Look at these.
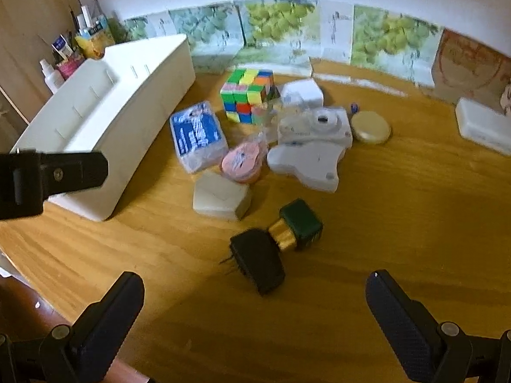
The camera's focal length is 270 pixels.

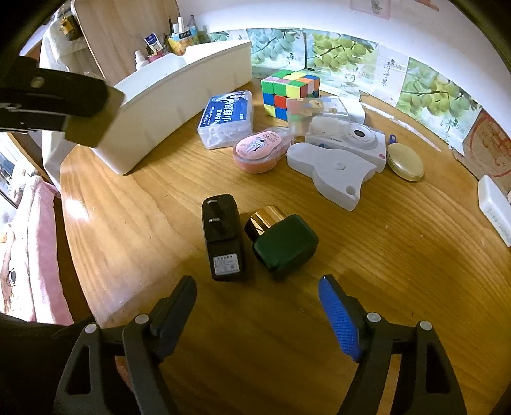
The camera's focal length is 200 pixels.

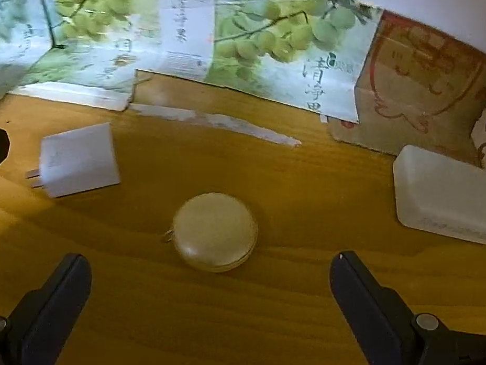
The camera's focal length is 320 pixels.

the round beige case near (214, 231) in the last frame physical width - 2 in
